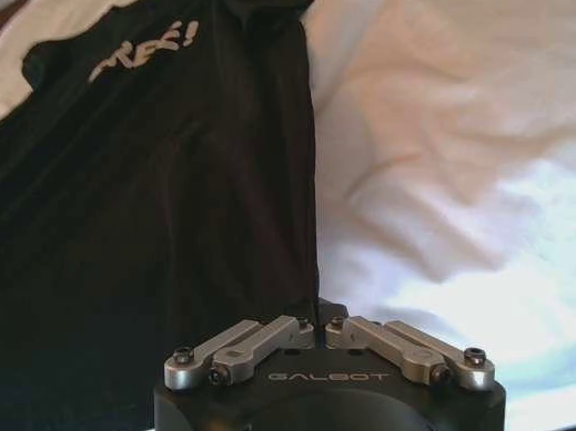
[request] I want to know how far the T-shirt at x=165, y=187 is from the camera.
[reply] 15.2 inches
[request] The surface at x=360, y=33 is how far from the camera?
[reply] 17.1 inches
[request] The T-shirt at x=165, y=187 from the surface at x=34, y=113, distance?
[reply] 13.1 inches
[request] What distance is there between the surface at x=182, y=131 and the surface at x=360, y=33?
[reply] 8.0 inches
[request] I'd like to know the distance between the surface at x=141, y=196 and the surface at x=424, y=74.
[reply] 10.8 inches
[request] Is the surface at x=141, y=196 in excess of 7 inches from the lens?
[reply] yes
[request] If I'm looking through this camera, how far away is the surface at x=182, y=131?
[reply] 16.7 inches
